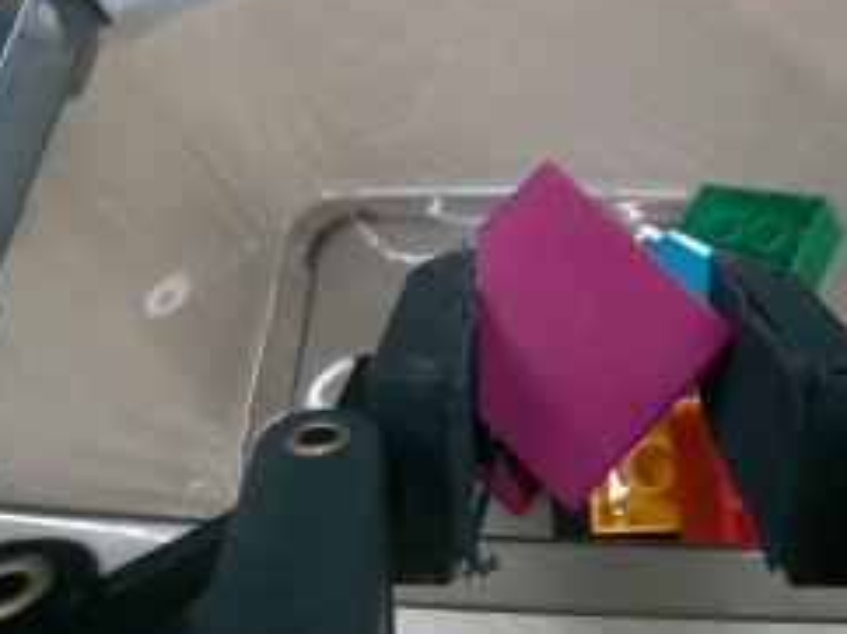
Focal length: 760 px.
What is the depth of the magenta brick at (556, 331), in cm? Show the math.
Real size ~ 2.9 cm
Edge pixels: (476, 256), (652, 421)
Size in pixels = sqrt((652 - 476)**2 + (421 - 256)**2) = 241 px
Distance from the camera = focal length * real size / size in pixels = 760 * 2.9 / 241 = 9.1 cm
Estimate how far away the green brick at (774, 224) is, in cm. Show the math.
Real size ~ 5.1 cm
Edge pixels: (699, 193), (835, 250)
Size in pixels = sqrt((835 - 699)**2 + (250 - 193)**2) = 147 px
Distance from the camera = focal length * real size / size in pixels = 760 * 5.1 / 147 = 26.4 cm
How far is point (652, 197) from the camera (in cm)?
28.4
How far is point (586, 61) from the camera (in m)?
0.236
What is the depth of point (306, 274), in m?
0.277
